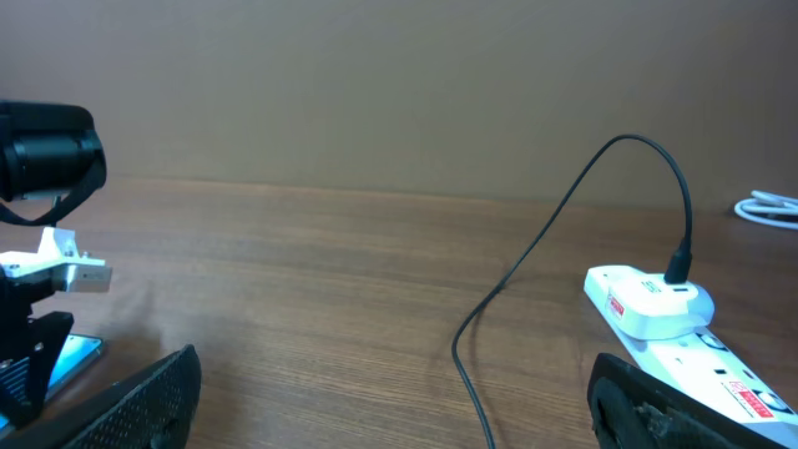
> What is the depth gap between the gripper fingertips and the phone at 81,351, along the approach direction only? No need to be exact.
approximately 8 inches
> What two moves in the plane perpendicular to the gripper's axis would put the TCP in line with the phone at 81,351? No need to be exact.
11 inches to the left, then 7 inches down
